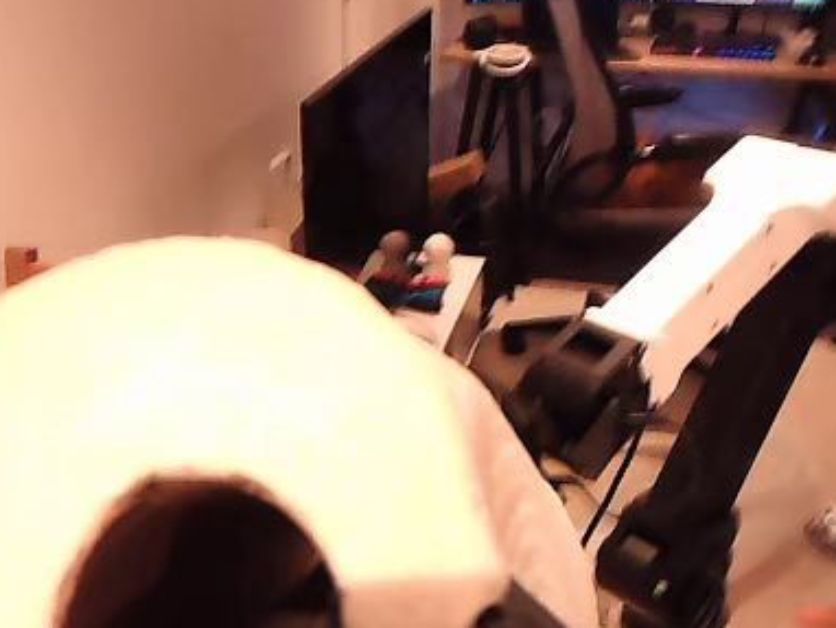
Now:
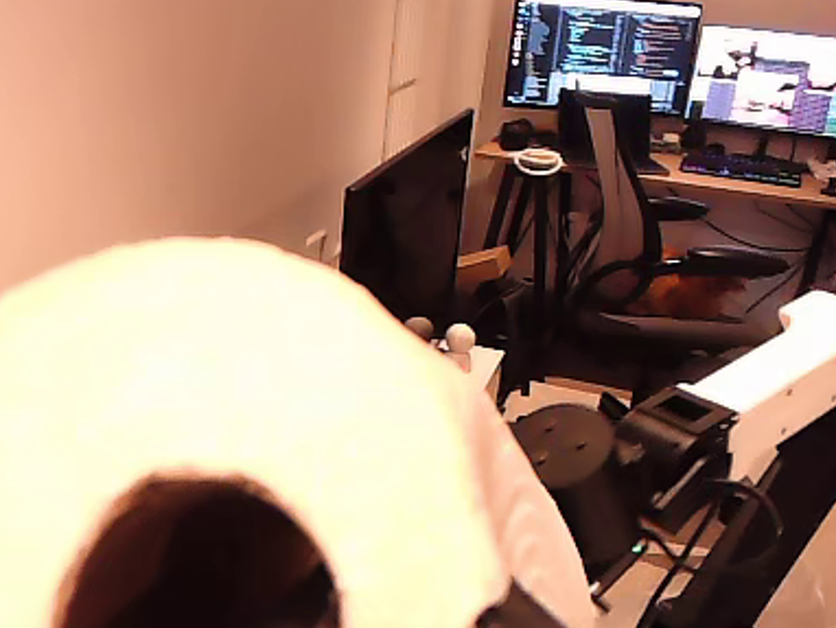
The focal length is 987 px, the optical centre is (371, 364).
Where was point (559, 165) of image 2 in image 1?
[527, 59]
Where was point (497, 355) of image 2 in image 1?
[478, 262]
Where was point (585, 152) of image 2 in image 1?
[552, 44]
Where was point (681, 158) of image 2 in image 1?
[652, 41]
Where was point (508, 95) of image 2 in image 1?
out of view
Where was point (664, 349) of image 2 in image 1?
[645, 239]
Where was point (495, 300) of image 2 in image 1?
[472, 208]
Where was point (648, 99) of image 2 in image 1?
out of view
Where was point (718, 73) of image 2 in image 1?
out of view
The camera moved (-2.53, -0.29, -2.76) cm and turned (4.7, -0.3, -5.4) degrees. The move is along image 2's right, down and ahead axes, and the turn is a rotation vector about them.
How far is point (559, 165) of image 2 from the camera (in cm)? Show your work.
In image 1: (527, 59)
Lens distortion: small
Corrected for the turn = (527, 59) rotated by (-4.7, 0.3, 5.4) degrees = (553, 161)
Disparity in x = 553 - 559 = -6 px, too small to triangulate
Estimated depth ≈ 305.2 cm
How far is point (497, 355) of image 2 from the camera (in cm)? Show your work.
In image 1: (478, 262)
Lens distortion: small
Corrected for the turn = (478, 262) rotated by (-4.7, 0.3, 5.4) degrees = (488, 354)
Disparity in x = 488 - 497 = -9 px, too small to triangulate
Estimated depth ≈ 257.6 cm
